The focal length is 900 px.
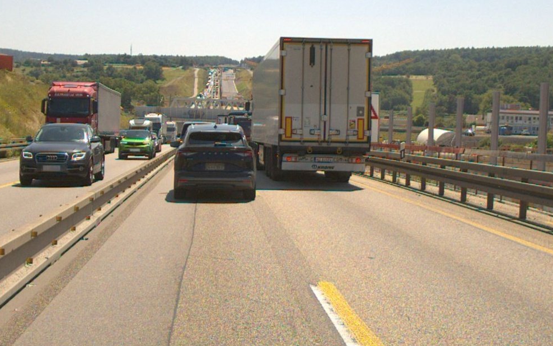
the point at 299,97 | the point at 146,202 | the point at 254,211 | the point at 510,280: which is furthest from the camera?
the point at 299,97

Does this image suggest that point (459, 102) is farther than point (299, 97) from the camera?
Yes

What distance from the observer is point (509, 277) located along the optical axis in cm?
976

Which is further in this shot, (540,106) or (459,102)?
(459,102)

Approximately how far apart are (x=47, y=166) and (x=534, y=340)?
18696mm

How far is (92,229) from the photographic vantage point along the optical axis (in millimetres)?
13453

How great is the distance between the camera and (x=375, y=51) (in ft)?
82.1

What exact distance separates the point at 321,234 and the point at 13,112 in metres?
68.1

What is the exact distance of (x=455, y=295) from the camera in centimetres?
872

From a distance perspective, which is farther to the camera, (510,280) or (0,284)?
(510,280)

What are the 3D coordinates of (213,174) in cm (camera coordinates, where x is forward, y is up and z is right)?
(1880, -3, -131)

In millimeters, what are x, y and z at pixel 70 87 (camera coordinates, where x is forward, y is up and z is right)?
(48646, 4463, -11220)

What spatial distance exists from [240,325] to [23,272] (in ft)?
8.57

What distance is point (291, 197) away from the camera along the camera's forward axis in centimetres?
2039

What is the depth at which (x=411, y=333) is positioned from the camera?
22.9 ft

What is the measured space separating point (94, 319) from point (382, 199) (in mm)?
13935

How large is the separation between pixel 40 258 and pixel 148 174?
17.6 metres

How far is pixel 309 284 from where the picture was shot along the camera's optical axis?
357 inches

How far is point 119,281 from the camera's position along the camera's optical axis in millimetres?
8949

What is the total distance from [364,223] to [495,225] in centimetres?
218

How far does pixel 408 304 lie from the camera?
26.7ft

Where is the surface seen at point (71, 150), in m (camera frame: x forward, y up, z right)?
(24.05, 0.58, -5.50)

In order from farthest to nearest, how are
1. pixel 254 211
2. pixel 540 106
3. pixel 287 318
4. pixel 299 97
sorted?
1. pixel 540 106
2. pixel 299 97
3. pixel 254 211
4. pixel 287 318
